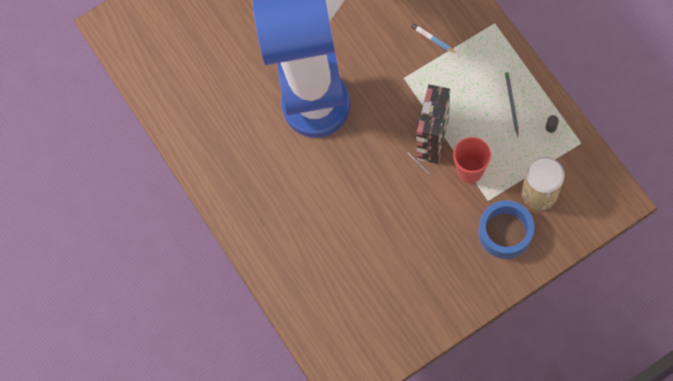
Prompt: Next: the spot at (x=117, y=94) or the box located at (x=432, y=124), which is closer to the camera?
[a] the spot at (x=117, y=94)
[b] the box located at (x=432, y=124)
Response: b

Prompt: How far does the spot at (x=117, y=94) sit from the cylinder located at (x=551, y=124)?
[a] 4 ft
[b] 7 ft
[c] 22 ft
[d] 13 ft
Response: a

Prompt: By what amount is the spot at (x=532, y=88) deeper than the spot at (x=280, y=3)?
[a] 1 ft
[b] 2 ft
Response: b

Prompt: Give the depth of the cylinder located at (x=551, y=124) relative to the camera.
[a] 15 ft
[b] 8 ft
[c] 11 ft
Response: b

